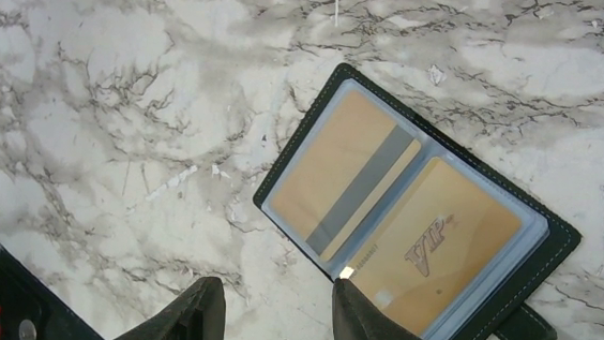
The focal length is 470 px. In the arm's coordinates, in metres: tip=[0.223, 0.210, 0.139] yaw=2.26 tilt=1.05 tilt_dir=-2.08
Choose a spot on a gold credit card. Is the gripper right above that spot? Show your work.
Gold credit card: pixel (446, 230)
Going straight down, the gripper lands at: (400, 275)
Gap right in the image ≈ 0.024 m
Gap up in the image ≈ 0.023 m
Image right, in the arm's axes = (cos(yaw), sin(yaw)) = (cos(2.26), sin(2.26)) = (-0.636, 0.772)
Image up, in the arm's axes = (-sin(yaw), cos(yaw)) = (-0.772, -0.636)
Move = gap right × image right + gap up × image up = 0.024 × (-0.636, 0.772) + 0.023 × (-0.772, -0.636) = (-0.033, 0.004) m
Goal = tip + move = (0.223, 0.210) + (-0.033, 0.004) = (0.190, 0.214) m
Length of the move = √((-0.033)² + 0.004²) = 0.033 m
Lined up (within 0.02 m)? 0.033 ≥ 0.02, so no
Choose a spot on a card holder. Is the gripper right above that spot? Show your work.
Card holder: pixel (335, 177)
Going straight down, the gripper lands at: (400, 275)
Gap right in the image ≈ -0.036 m
Gap up in the image ≈ 0.055 m
Image right, in the arm's axes = (cos(yaw), sin(yaw)) = (cos(2.26), sin(2.26)) = (-0.636, 0.772)
Image up, in the arm's axes = (-sin(yaw), cos(yaw)) = (-0.772, -0.636)
Move = gap right × image right + gap up × image up = -0.036 × (-0.636, 0.772) + 0.055 × (-0.772, -0.636) = (-0.020, -0.063) m
Goal = tip + move = (0.223, 0.210) + (-0.020, -0.063) = (0.203, 0.147) m
Length of the move = √((-0.020)² + (-0.063)²) = 0.066 m
Lined up (within 0.02 m)? 0.066 ≥ 0.02, so no
